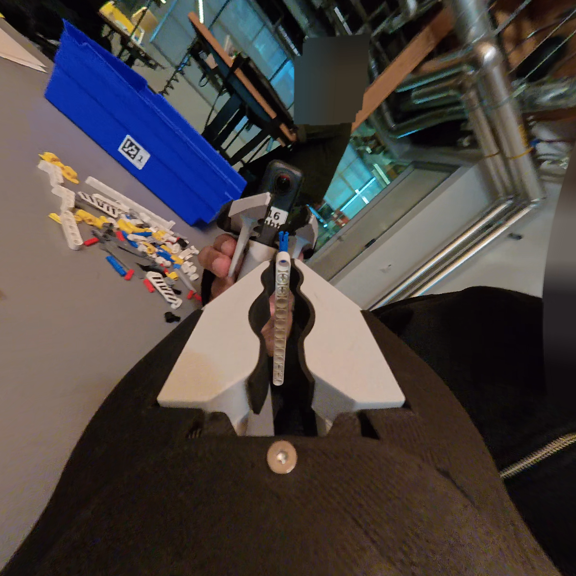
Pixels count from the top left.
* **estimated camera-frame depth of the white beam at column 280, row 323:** 0.141 metres
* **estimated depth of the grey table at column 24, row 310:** 0.158 metres
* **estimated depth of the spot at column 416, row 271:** 2.950 metres
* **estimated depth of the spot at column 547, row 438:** 0.213 metres
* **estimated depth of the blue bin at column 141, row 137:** 0.377 metres
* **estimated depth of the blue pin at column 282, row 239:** 0.138 metres
